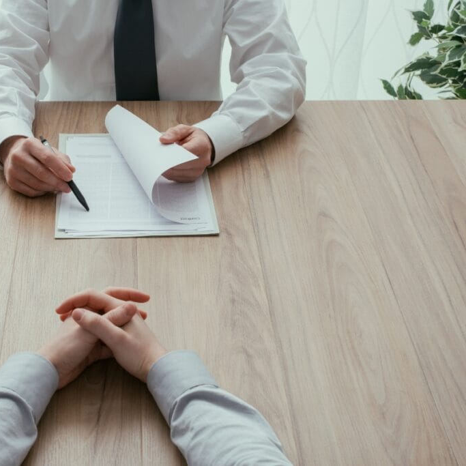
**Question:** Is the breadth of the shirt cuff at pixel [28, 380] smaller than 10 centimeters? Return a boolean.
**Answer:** true

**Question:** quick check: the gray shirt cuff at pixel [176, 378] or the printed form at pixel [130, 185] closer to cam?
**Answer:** gray shirt cuff

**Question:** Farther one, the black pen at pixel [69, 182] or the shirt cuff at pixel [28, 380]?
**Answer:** black pen

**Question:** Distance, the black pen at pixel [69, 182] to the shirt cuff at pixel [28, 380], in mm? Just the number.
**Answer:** 354

